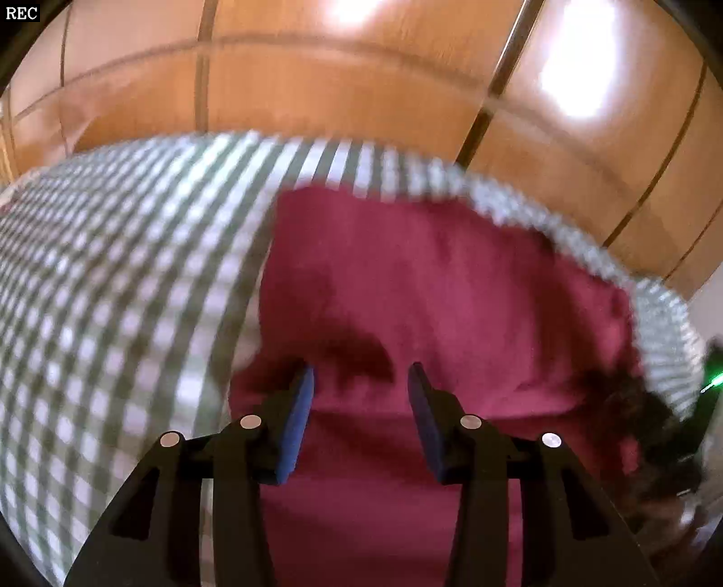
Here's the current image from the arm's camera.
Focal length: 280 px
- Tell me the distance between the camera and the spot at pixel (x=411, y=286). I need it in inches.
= 6.2
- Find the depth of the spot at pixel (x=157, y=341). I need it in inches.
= 5.5
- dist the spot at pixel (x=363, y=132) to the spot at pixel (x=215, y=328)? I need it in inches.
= 12.4
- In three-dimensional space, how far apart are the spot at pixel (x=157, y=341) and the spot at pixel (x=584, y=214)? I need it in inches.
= 24.6
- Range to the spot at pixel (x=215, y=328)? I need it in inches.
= 6.2
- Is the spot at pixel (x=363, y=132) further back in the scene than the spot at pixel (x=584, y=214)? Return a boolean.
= false
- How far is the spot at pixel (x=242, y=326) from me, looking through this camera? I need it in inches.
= 6.4
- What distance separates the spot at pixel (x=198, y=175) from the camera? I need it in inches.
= 9.5
